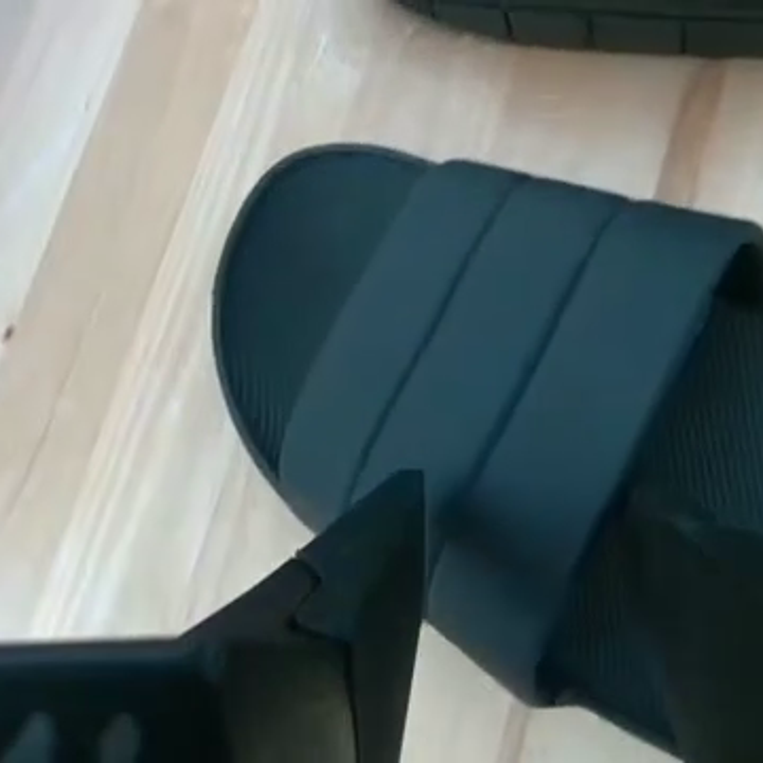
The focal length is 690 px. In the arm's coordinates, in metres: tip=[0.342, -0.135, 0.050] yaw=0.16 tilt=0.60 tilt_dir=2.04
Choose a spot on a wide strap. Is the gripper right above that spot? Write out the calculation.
Wide strap: at (505, 363)
Going straight down, the gripper lands at: (537, 510)
Error right in the picture ≈ -0.006 m
Error up in the picture ≈ 0.027 m
Picture right, in the arm's axes = (cos(yaw), sin(yaw)) = (cos(0.16), sin(0.16)) = (0.987, 0.159)
Picture up, in the arm's axes = (-sin(yaw), cos(yaw)) = (-0.159, 0.987)
Move = error right × picture right + error up × picture up = -0.006 × (0.987, 0.159) + 0.027 × (-0.159, 0.987) = (-0.010, 0.026) m
Goal = tip + move = (0.342, -0.135) + (-0.010, 0.026) = (0.332, -0.109) m
Distance to move = √((-0.010)² + 0.026²) = 0.028 m
Lined up (within 0.02 m)? 0.028 ≥ 0.02, so no
